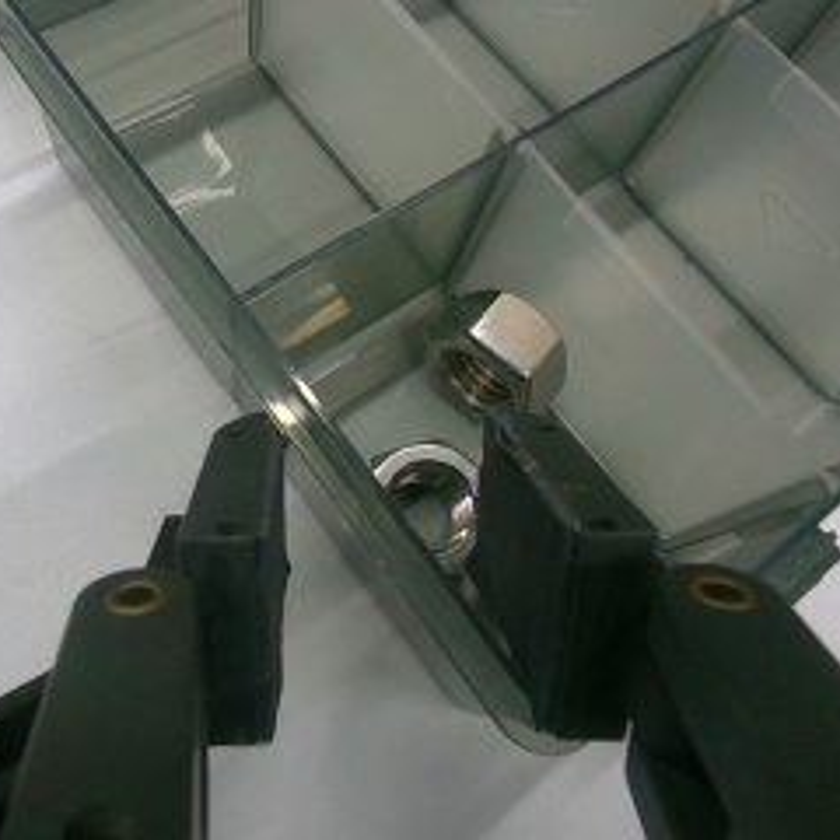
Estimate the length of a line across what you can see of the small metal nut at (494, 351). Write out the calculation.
True size ≈ 2.3 cm
Edges: (428, 351), (565, 351)
Size in the image = 565 − 428 = 137 px
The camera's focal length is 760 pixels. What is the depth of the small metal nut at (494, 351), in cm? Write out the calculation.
Distance from the camera = focal length × true size / size in the image = 760 × 2.3 / 137 = 12.8 cm
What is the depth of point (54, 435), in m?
0.129
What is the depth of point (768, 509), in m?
0.107
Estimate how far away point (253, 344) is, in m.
0.096
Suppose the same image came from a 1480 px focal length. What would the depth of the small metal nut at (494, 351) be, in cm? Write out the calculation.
Distance from the camera = focal length × true size / size in the image = 1480 × 2.3 / 137 = 24.8 cm
